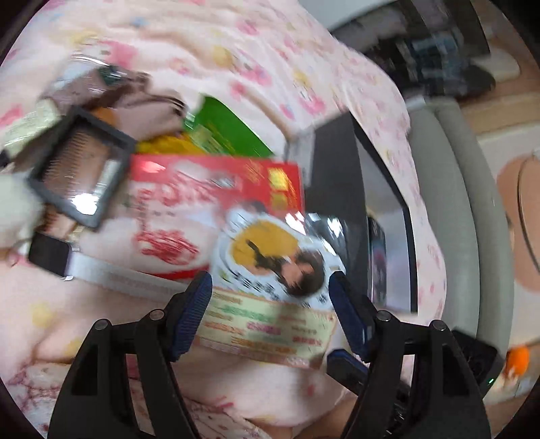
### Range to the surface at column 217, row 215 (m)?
Seen from the camera, the surface at column 217, row 215 lies at a depth of 0.140 metres.

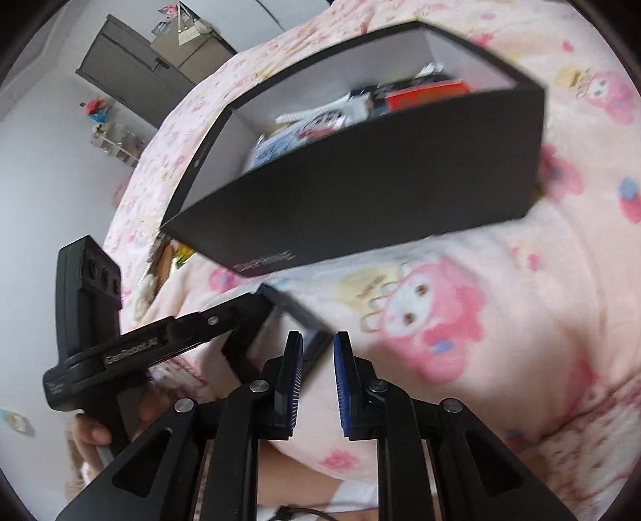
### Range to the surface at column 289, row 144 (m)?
Seen from the camera, the surface at column 289, row 144 lies at a depth of 0.254 metres.

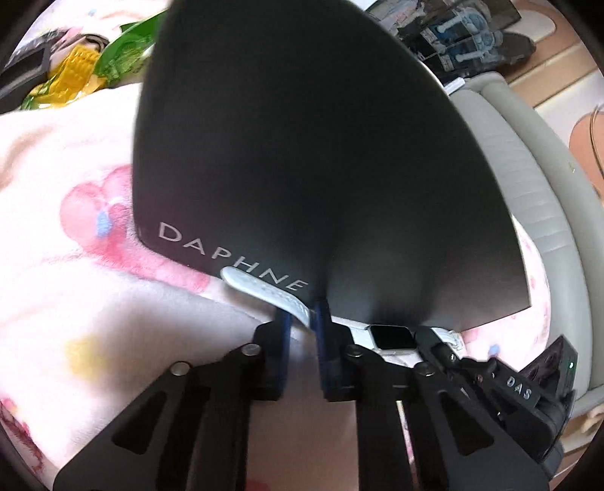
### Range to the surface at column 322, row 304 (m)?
Seen from the camera, the surface at column 322, row 304 lies at a depth of 0.108 metres.

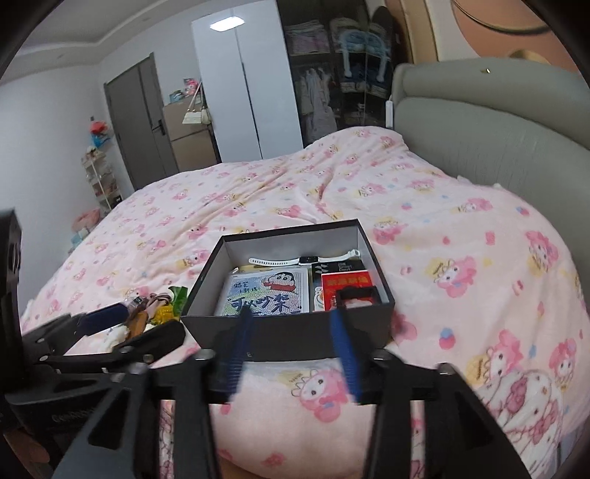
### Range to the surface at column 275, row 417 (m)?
Seen from the camera, the surface at column 275, row 417 lies at a depth of 0.232 metres.

